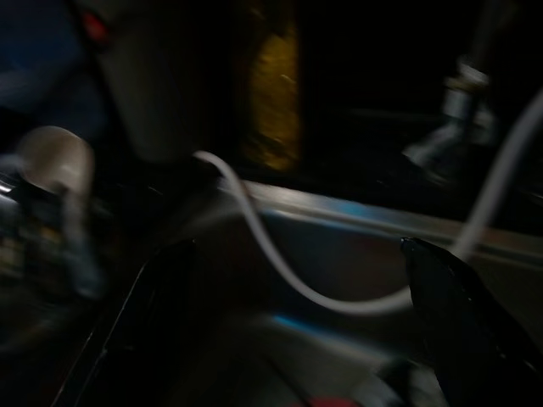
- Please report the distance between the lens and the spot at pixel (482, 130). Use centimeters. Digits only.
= 27.8
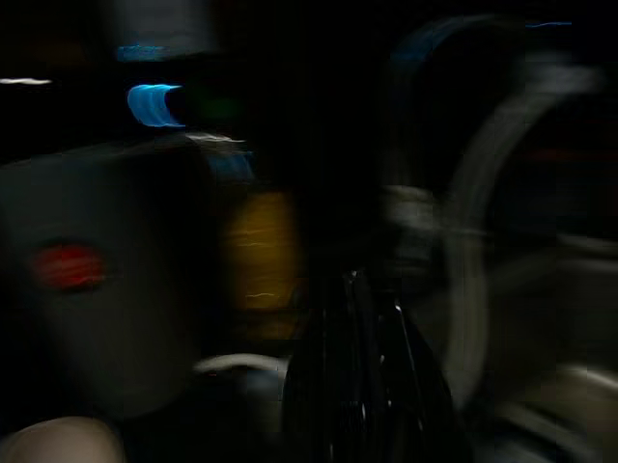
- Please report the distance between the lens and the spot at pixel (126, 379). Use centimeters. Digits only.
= 33.2
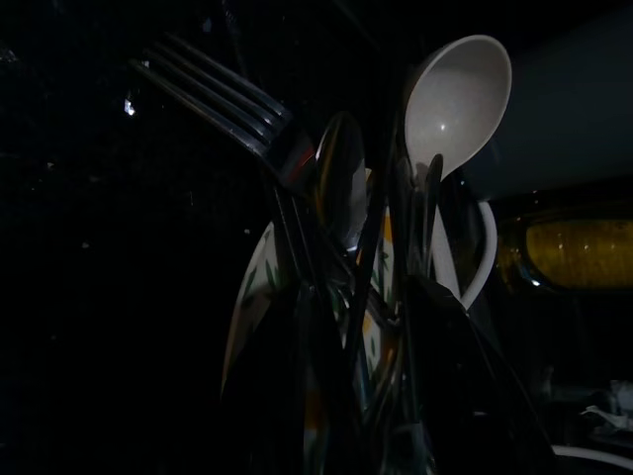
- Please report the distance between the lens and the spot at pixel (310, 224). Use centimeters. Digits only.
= 12.6
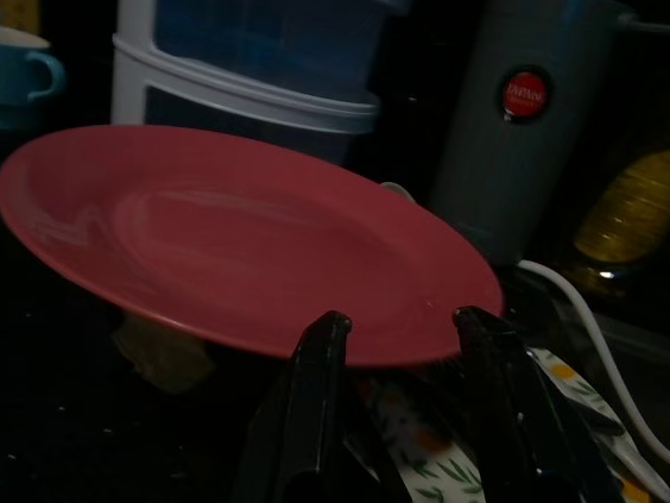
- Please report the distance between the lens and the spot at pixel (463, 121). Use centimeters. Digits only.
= 42.4
